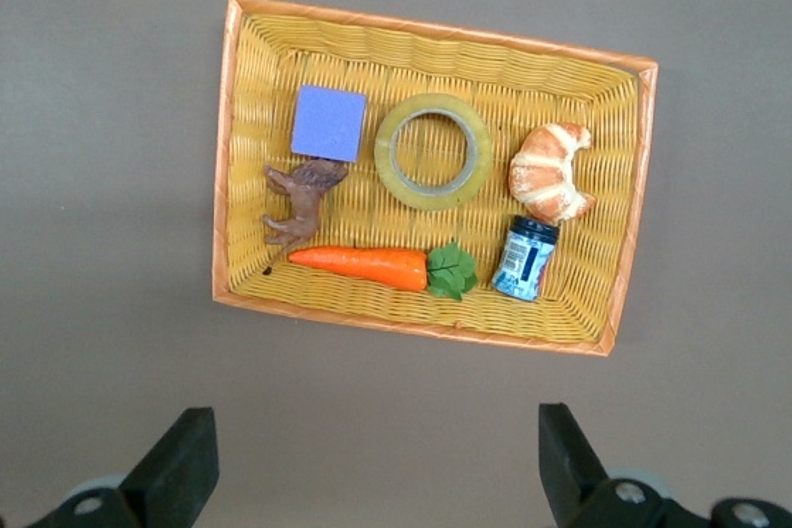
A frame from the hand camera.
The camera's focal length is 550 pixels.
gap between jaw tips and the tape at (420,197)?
15.7 inches
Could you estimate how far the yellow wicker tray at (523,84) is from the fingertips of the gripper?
17.4 inches
